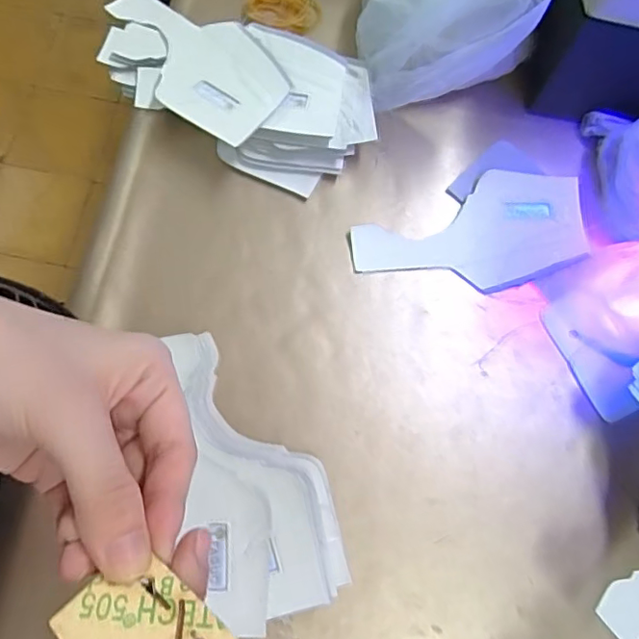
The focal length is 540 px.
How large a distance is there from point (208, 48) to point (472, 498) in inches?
13.98

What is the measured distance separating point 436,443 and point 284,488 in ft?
0.34

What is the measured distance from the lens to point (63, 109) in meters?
1.15

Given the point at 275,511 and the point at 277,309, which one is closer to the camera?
the point at 275,511

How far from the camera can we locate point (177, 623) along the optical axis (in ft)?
0.53

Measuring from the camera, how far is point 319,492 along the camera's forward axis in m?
0.32

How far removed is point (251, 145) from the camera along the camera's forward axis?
37.4 cm

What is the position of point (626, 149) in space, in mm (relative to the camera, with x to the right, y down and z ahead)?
(206, -114, 364)

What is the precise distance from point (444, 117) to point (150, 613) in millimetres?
371

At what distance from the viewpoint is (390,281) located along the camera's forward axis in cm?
37.4

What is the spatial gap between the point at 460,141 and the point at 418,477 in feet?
0.80

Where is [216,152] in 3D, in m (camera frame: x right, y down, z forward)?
(-0.074, -0.120, 0.387)

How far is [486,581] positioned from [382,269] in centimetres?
20.7

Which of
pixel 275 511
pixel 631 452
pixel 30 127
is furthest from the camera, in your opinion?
pixel 30 127

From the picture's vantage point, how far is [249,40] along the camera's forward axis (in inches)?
15.13

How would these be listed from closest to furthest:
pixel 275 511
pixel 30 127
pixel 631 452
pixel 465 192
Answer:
pixel 275 511 < pixel 631 452 < pixel 465 192 < pixel 30 127

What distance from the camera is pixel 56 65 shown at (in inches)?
46.09

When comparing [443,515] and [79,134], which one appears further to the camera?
[79,134]

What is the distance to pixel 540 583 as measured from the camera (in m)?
0.33

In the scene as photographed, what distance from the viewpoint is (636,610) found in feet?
0.93

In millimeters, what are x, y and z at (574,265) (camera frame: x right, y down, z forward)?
(176, -38, 375)

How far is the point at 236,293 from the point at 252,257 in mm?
29

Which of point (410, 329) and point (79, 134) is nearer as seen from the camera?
point (410, 329)
